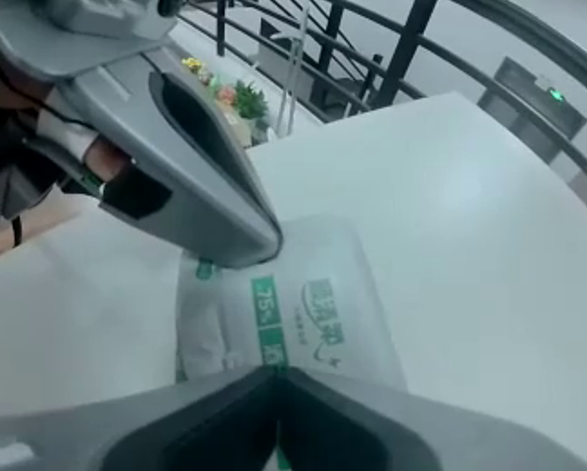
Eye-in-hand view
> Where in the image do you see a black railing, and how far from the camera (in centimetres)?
(461, 19), 342.5 cm
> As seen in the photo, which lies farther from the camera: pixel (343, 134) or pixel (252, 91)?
It's pixel (252, 91).
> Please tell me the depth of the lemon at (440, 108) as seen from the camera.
I can't answer that: there isn't a lemon in the photo.
